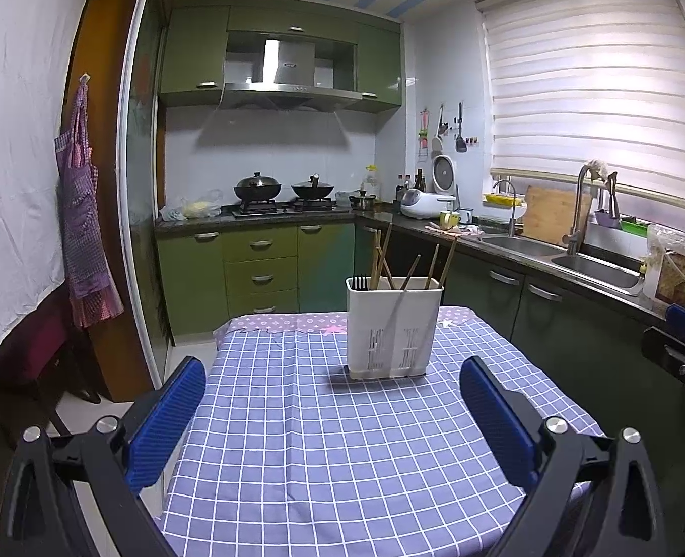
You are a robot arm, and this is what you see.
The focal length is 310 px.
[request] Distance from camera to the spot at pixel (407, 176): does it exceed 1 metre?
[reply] yes
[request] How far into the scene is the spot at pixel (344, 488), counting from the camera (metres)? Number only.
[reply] 0.29
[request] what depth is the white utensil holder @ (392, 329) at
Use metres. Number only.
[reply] 0.46
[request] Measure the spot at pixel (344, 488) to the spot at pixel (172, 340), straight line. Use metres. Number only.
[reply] 1.91
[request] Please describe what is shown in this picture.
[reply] A two-jawed gripper faces a table with a checked cloth and a container of utensils, in a kitchen with cabinets, a stove, a range hood and a sink beneath a window with a blind.
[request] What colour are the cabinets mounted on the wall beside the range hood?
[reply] Green
